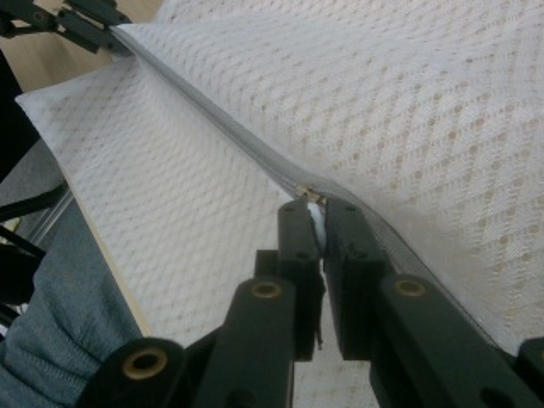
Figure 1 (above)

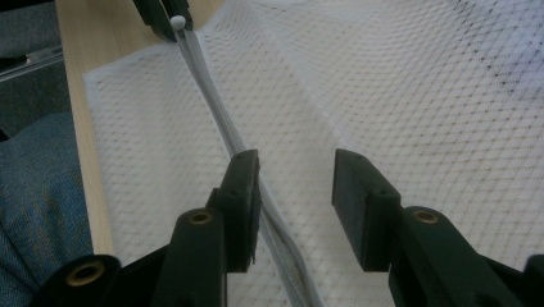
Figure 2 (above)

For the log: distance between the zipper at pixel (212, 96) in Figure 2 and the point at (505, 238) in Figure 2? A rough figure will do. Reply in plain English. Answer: The vector from the zipper at pixel (212, 96) in Figure 2 to the point at (505, 238) in Figure 2 has a length of 0.20 meters.
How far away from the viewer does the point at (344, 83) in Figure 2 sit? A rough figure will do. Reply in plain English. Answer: Judging by eye, the point at (344, 83) in Figure 2 is 0.21 meters from the camera.
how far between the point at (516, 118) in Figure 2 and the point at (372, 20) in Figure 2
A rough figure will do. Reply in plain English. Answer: Measured in 3D, the distance from the point at (516, 118) in Figure 2 to the point at (372, 20) in Figure 2 is 0.13 meters.
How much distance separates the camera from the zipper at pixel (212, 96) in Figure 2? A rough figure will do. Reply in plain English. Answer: The depth of the zipper at pixel (212, 96) in Figure 2 is 0.21 meters.
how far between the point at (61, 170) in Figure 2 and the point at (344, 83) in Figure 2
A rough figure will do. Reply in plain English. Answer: The point at (61, 170) in Figure 2 and the point at (344, 83) in Figure 2 sit about 0.24 meters from each other.
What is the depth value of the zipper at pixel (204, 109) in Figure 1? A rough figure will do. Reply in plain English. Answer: Relative to the camera, the zipper at pixel (204, 109) in Figure 1 sits at a depth of 0.19 meters.
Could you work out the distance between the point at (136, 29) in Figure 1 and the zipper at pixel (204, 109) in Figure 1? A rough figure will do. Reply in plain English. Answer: As the crow flies, the point at (136, 29) in Figure 1 to the zipper at pixel (204, 109) in Figure 1 is 0.07 meters.
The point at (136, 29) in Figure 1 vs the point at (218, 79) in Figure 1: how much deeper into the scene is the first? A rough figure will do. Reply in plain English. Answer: The depth offset of the point at (136, 29) in Figure 1 relative to the point at (218, 79) in Figure 1 is 0.03 meters.
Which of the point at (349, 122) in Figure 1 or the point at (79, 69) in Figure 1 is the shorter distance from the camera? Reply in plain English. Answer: Out of the point at (349, 122) in Figure 1 and the point at (79, 69) in Figure 1, closest to the camera is the point at (349, 122) in Figure 1.
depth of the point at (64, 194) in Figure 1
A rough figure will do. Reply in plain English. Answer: The estimated depth of the point at (64, 194) in Figure 1 from the camera is 1.33 meters.
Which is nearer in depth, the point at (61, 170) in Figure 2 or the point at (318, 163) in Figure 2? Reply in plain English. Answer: Of the point at (318, 163) in Figure 2 and the point at (61, 170) in Figure 2, the one nearer the lens is the point at (318, 163) in Figure 2.
